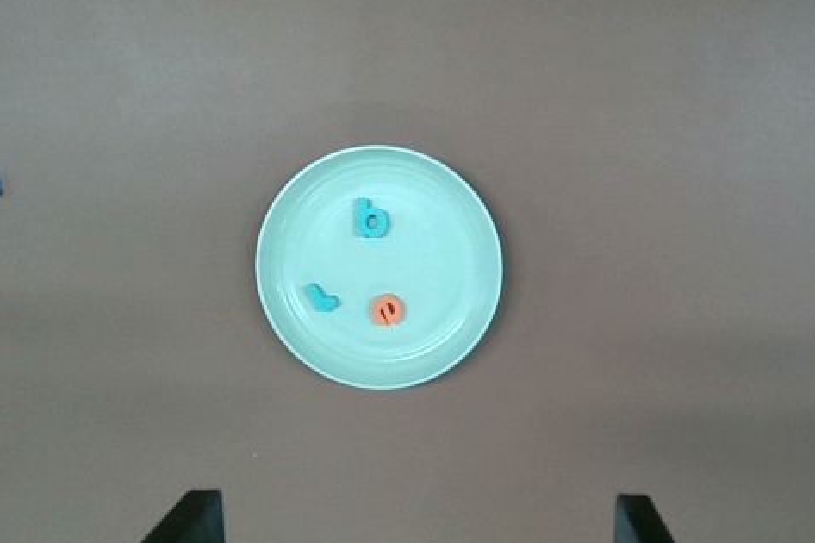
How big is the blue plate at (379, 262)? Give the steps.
Physical size ≈ 19.8 cm
Edge pixels: (257, 267), (502, 267)
Apparent size = 502 - 257 = 245 px
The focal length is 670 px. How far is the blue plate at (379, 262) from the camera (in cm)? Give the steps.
Depth = focal length * physical size / apparent size = 670 * 19.8 / 245 = 54.1 cm
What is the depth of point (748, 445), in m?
0.57
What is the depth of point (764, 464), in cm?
57.3
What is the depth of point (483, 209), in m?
0.53
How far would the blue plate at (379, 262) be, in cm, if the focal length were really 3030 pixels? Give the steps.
Depth = focal length * physical size / apparent size = 3030 * 19.8 / 245 = 244.9 cm
